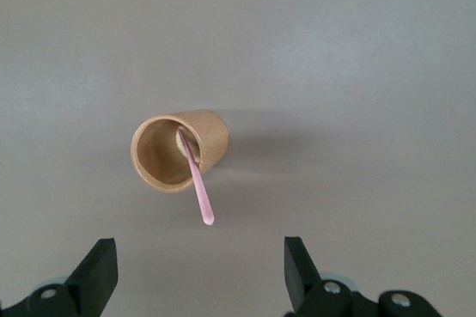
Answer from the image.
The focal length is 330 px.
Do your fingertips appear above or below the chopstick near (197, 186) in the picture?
Below.
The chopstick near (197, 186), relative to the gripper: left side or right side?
Left.
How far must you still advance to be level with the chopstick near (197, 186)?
0.149m.
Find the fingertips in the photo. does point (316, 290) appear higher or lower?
Lower.
